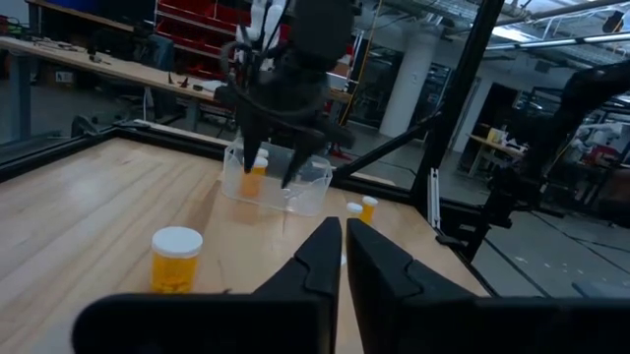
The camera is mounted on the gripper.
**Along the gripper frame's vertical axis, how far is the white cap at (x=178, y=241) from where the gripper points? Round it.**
10 cm down

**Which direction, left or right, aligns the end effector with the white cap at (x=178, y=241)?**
Left

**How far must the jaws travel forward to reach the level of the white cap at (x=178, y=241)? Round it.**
16 cm

